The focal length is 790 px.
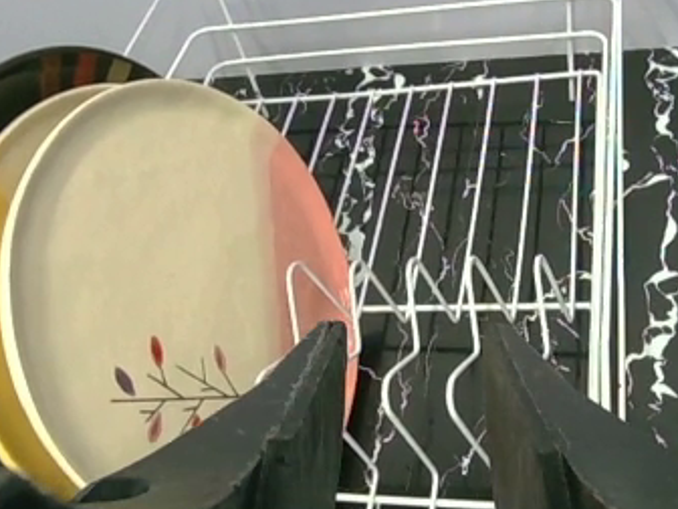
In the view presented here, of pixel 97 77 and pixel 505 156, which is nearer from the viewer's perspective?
pixel 97 77

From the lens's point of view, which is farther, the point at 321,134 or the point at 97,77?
the point at 321,134

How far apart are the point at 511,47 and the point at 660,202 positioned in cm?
17.6

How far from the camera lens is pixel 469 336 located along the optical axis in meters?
0.445

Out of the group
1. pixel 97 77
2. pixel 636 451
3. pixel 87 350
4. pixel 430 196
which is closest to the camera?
pixel 636 451

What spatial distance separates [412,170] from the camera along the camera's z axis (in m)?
0.539

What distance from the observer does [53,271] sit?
0.309m

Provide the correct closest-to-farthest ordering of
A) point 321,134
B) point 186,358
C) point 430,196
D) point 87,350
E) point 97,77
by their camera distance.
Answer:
point 87,350 < point 186,358 < point 97,77 < point 430,196 < point 321,134

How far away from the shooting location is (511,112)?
0.545 m

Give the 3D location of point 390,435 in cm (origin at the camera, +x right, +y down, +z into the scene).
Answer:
(2.8, 9.6, 42.2)

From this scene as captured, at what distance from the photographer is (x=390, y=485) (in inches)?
15.97

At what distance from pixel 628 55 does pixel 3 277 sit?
442 mm

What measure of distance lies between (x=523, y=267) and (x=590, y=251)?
4.0cm

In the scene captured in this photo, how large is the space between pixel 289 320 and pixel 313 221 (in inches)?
2.38

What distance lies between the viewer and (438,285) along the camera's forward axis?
1.557 ft

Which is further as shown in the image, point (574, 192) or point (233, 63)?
point (233, 63)

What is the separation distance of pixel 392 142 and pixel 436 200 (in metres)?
0.070

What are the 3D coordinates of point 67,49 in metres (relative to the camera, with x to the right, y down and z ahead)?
(-0.119, -0.091, 0.361)

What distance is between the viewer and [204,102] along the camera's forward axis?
1.278 ft

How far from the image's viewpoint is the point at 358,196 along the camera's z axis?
0.539 meters

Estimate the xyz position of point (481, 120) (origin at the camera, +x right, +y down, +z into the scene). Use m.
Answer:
(0.101, -0.095, 0.551)

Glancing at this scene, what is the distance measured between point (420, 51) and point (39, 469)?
0.412 metres

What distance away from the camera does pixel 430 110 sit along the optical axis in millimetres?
572
